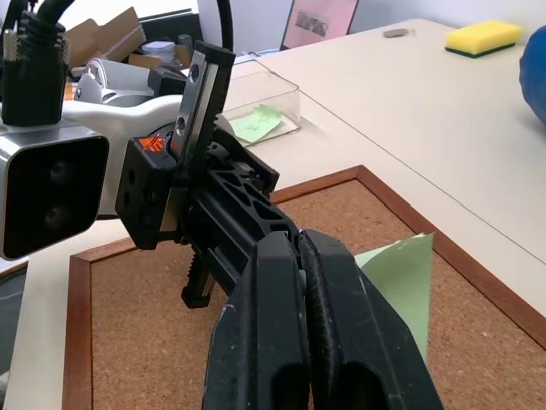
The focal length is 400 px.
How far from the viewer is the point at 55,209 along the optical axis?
0.132 meters

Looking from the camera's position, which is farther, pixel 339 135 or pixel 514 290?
pixel 339 135

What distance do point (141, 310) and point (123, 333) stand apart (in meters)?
0.021

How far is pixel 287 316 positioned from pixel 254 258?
0.74 inches

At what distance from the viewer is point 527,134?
444mm

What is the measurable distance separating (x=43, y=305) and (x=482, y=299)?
0.323m

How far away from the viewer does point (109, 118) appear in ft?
0.481

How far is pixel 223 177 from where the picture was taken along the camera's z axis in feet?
0.497

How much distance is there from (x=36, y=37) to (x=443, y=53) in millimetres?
693

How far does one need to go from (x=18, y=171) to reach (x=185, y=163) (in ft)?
0.176

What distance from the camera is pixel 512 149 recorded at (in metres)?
0.423

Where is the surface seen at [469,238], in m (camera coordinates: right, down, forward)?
(0.160, 0.027, 0.327)

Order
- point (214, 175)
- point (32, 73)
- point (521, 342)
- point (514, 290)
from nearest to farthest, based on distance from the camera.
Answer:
point (32, 73)
point (214, 175)
point (521, 342)
point (514, 290)

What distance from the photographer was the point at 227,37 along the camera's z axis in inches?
6.13

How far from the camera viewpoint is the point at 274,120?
1.720ft

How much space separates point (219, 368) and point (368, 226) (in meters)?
0.290

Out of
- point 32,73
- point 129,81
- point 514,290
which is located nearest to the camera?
point 32,73

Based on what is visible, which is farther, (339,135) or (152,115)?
(339,135)

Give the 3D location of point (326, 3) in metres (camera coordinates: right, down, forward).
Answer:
(0.130, -0.498, 0.976)

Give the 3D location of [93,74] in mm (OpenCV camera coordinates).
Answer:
(-90, -65, 192)

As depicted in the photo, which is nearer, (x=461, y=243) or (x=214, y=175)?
(x=214, y=175)

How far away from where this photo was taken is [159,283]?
0.993 feet

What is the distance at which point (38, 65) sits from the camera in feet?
0.374
